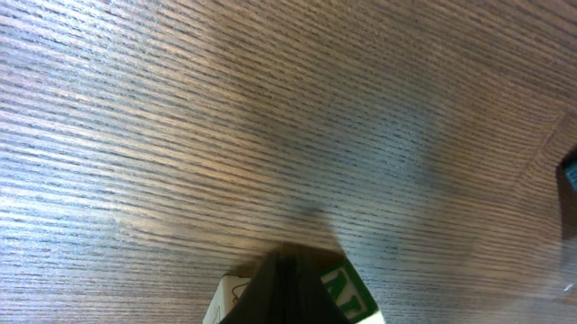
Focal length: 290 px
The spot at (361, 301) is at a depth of 11 cm.
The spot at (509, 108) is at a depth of 12 cm.
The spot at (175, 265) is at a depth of 11 cm.
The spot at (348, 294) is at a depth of 11 cm.
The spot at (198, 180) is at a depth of 10 cm.
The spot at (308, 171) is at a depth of 11 cm.
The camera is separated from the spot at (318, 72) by 9 cm.
